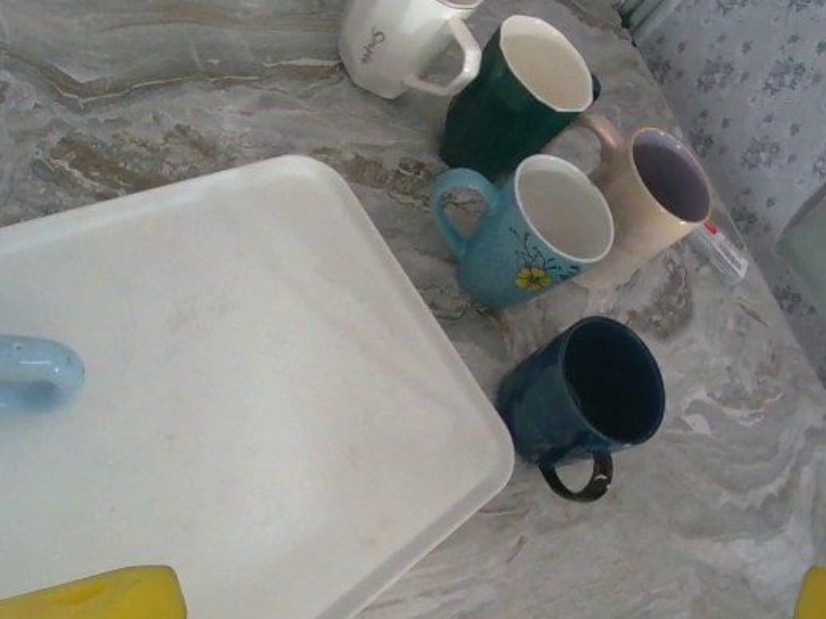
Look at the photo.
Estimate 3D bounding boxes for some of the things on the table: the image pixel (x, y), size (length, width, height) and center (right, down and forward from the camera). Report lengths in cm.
1. light blue floral mug: [547, 224]; [11.0, 8.1, 10.4]; [7.0, -5.6, 45.6] cm
2. dark blue mug: [595, 390]; [10.1, 8.9, 8.5]; [11.5, 7.0, 42.7] cm

